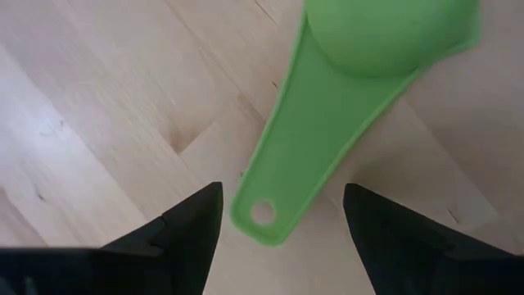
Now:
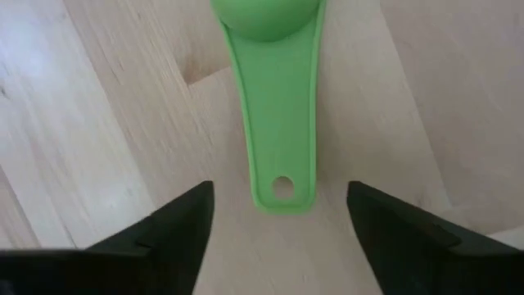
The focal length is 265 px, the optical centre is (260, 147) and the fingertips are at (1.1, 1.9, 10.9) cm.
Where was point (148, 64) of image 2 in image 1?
[140, 145]
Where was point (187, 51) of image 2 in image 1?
[168, 124]
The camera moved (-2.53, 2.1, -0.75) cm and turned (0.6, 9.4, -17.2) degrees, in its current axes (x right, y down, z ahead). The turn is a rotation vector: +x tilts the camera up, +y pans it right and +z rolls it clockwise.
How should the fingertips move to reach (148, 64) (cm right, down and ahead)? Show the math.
Same point in image 1: (140, 145)
Lens distortion: small
With the camera's turn undone = (140, 145) rotated by (-0.6, -9.4, 17.2) degrees = (90, 102)
Shift in x = 90 − 148 = -58 px
Pixels from centre = 90 − 260 = -170 px
Depth = (focal length × move right − pixels from centre × move ahead) / shift = (265 × (-2.53) − (-170) × (-0.75)) / (-58) = (-670.45 − 127.5) / (-58) = -797.95 / (-58) = 13.8 cm
Right of the camera = (x − centre x) × depth / focal length = (148 − 260) × 13.8 / 265 = -5.8 cm
Down from the camera = (y − centre y) × depth / focal length = (64 − 147) × 13.8 / 265 = -4.3 cm
From the fingertips = (right, down, depth) − fingertips = (-5.8, -4.3, 13.8) − (1.1, 1.9, 10.9) = (-6.9, -6.2, 2.9) cm
Between the fingers? no
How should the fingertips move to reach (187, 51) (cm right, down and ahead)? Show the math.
Same point in image 1: (168, 124)
Lens distortion: small
With the camera's turn undone = (168, 124) rotated by (-0.6, -9.4, 17.2) degrees = (128, 90)
Shift in x = 128 − 187 = -59 px
Pixels from centre = 128 − 260 = -132 px
Depth = (focal length × move right − pixels from centre × move ahead) / shift = (265 × (-2.53) − (-132) × (-0.75)) / (-59) = (-670.45 − 99) / (-59) = -769.45 / (-59) = 13.0 cm
Right of the camera = (x − centre x) × depth / focal length = (187 − 260) × 13.0 / 265 = -3.6 cm
Down from the camera = (y − centre y) × depth / focal length = (51 − 147) × 13.0 / 265 = -4.7 cm
From the fingertips = (right, down, depth) − fingertips = (-3.6, -4.7, 13.0) − (1.1, 1.9, 10.9) = (-4.7, -6.6, 2.1) cm
Between the fingers? no
